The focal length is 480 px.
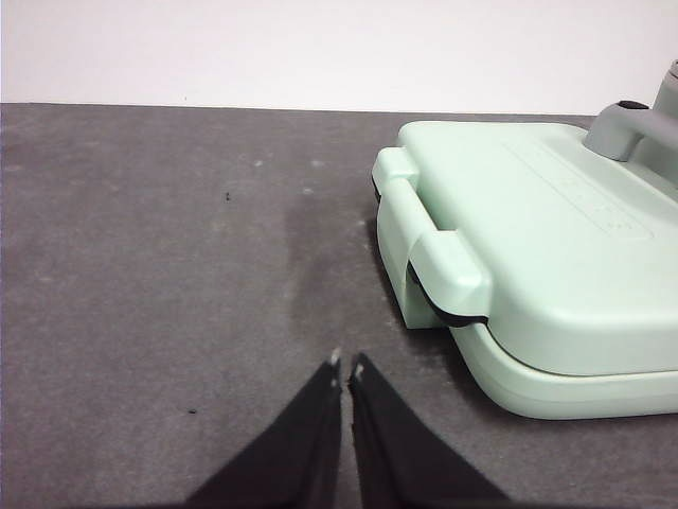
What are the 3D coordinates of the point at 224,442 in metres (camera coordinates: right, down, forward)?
(-0.060, 0.091, 0.235)

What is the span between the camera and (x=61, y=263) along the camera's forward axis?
0.344m

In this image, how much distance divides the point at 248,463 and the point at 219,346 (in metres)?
0.222

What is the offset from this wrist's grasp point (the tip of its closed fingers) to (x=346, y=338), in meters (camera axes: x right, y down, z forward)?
(-0.001, 0.023, 0.177)

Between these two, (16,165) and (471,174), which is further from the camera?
(16,165)

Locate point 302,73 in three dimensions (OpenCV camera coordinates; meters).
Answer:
(-0.062, -0.250, 0.666)

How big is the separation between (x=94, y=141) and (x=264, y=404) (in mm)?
420

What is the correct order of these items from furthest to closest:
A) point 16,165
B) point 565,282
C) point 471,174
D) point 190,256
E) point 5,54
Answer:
point 5,54 > point 16,165 > point 190,256 > point 471,174 > point 565,282

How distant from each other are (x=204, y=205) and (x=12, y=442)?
0.246 metres

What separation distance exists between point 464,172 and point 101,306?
0.249 metres

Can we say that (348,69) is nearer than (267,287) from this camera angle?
No

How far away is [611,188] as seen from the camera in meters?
0.298

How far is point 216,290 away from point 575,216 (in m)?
0.230

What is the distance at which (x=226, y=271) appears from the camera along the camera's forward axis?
0.350m

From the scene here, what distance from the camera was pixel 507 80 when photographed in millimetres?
720

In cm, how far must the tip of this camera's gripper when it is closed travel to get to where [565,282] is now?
13.4

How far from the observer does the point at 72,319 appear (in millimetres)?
297

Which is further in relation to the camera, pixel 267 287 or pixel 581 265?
pixel 267 287

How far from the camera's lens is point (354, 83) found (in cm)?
68.5

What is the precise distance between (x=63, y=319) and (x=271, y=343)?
0.129 metres

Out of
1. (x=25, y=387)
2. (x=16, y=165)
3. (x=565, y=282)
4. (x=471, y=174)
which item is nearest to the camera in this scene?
(x=565, y=282)

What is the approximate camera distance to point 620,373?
0.701 feet

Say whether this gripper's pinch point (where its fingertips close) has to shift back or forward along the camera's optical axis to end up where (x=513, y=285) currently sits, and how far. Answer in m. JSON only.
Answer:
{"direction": "forward", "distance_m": 0.093}

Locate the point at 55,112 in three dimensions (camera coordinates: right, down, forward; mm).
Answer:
(-366, -179, 607)

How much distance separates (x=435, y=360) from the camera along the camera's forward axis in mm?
290

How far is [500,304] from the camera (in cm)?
22.0

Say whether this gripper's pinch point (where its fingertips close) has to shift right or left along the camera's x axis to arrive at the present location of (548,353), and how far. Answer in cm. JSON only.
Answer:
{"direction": "right", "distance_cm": 8.5}
